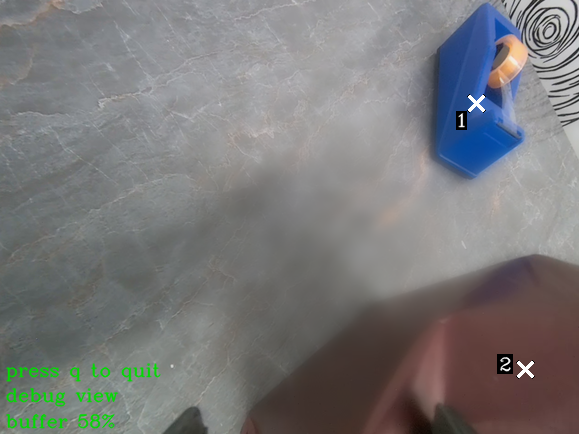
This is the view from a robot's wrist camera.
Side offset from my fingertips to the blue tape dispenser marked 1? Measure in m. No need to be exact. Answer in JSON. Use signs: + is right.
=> {"right_m": 0.15}
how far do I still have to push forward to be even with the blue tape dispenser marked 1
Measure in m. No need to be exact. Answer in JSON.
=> {"answer_m": 0.26}
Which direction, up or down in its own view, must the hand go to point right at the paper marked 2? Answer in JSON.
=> {"answer": "up"}
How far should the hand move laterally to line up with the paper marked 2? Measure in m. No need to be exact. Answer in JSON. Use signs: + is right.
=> {"right_m": 0.06}
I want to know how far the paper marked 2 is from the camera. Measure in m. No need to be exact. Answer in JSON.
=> {"answer_m": 0.09}
